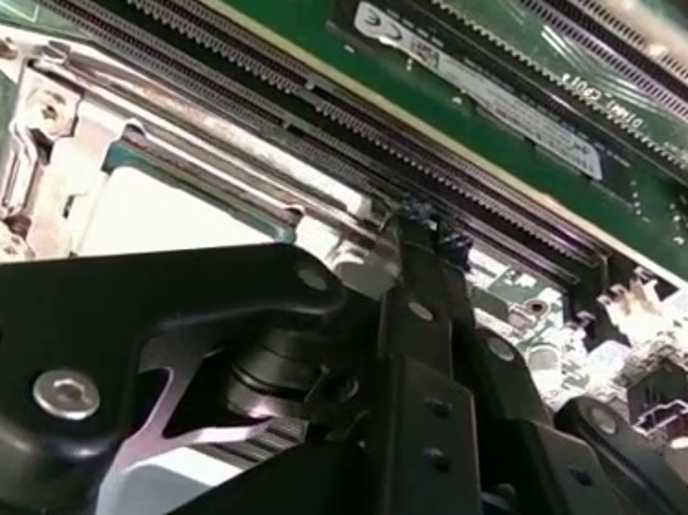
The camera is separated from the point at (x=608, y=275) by 14.8 centimetres.
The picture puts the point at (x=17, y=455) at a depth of 6.6 centimetres.
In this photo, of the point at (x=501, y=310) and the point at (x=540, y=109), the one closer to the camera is the point at (x=540, y=109).
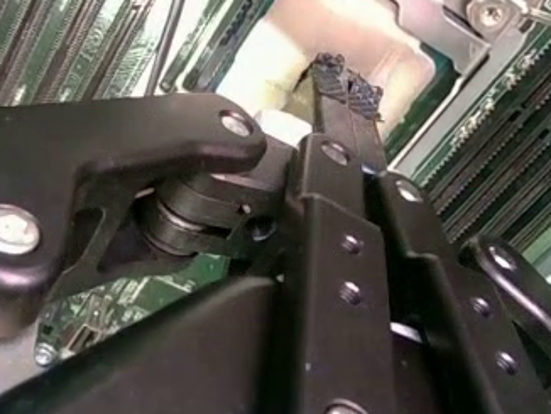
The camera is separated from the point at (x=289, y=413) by 6.4 centimetres.
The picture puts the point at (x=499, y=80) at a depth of 16.8 centimetres.
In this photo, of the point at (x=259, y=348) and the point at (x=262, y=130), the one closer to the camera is the point at (x=259, y=348).
